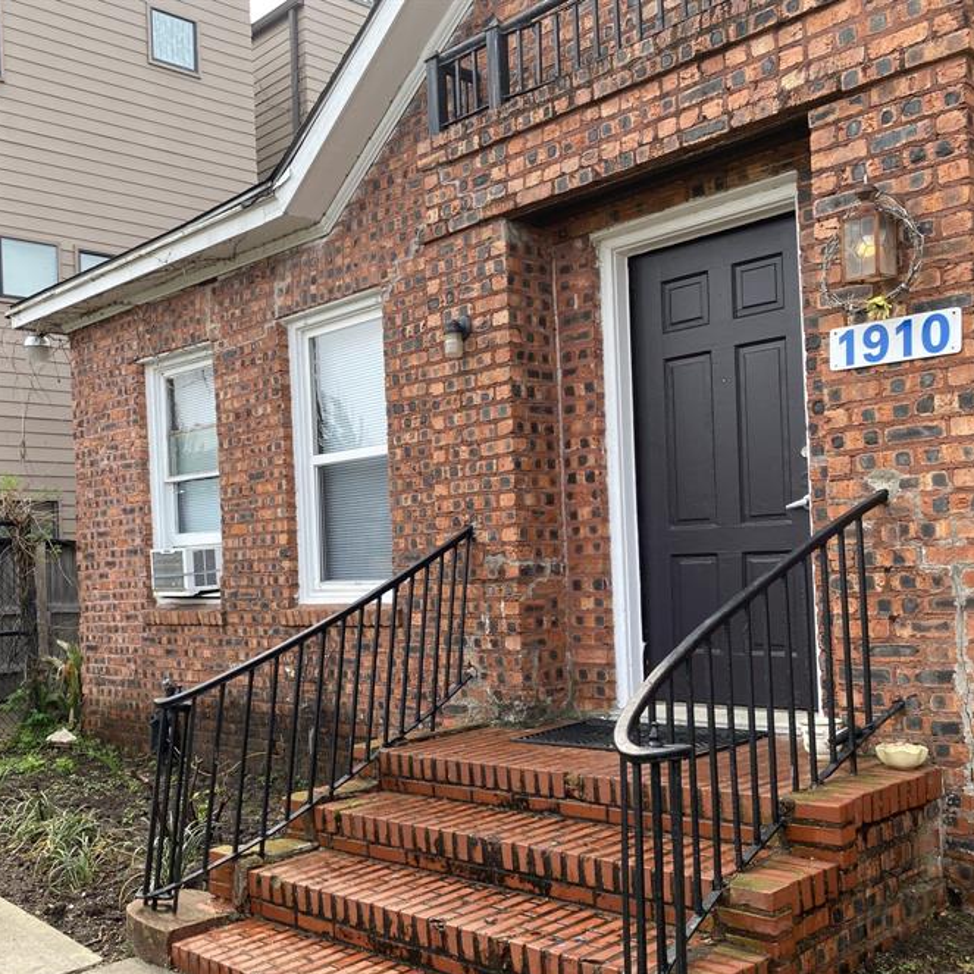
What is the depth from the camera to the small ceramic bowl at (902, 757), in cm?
406.6
